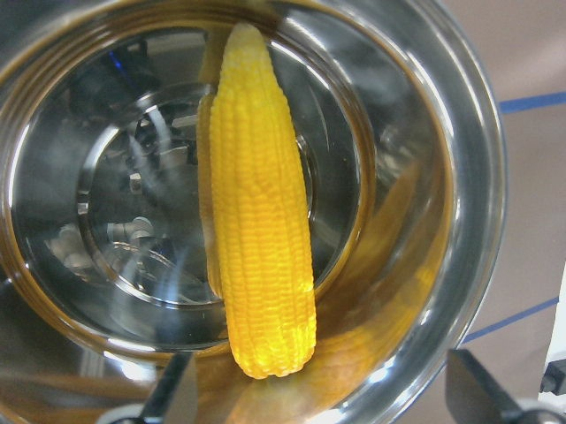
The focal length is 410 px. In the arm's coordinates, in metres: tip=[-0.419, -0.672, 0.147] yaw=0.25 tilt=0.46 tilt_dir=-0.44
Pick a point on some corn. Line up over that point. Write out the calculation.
Corn: at (260, 214)
Going straight down, the gripper lands at: (273, 292)
Gap right in the image ≈ -0.004 m
Gap up in the image ≈ 0.041 m
Image right, in the arm's axes = (cos(yaw), sin(yaw)) = (cos(0.25), sin(0.25)) = (0.969, 0.247)
Image up, in the arm's axes = (-sin(yaw), cos(yaw)) = (-0.247, 0.969)
Move = gap right × image right + gap up × image up = -0.004 × (0.969, 0.247) + 0.041 × (-0.247, 0.969) = (-0.014, 0.039) m
Goal = tip + move = (-0.419, -0.672) + (-0.014, 0.039) = (-0.433, -0.633) m
Distance to move = √((-0.014)² + 0.039²) = 0.041 m
Lined up already (within 0.02 m)? 0.041 ≥ 0.02, so no
